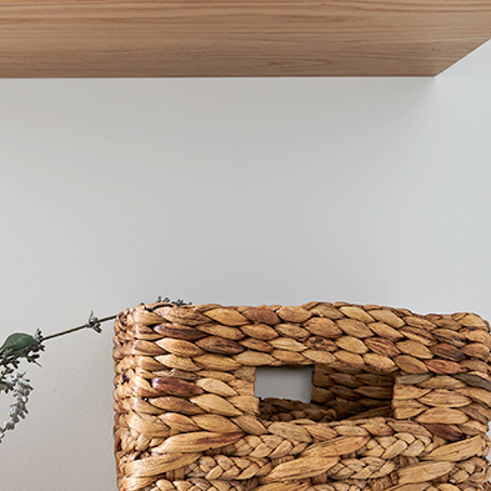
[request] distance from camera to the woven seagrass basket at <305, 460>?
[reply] 4.3 ft from the camera.
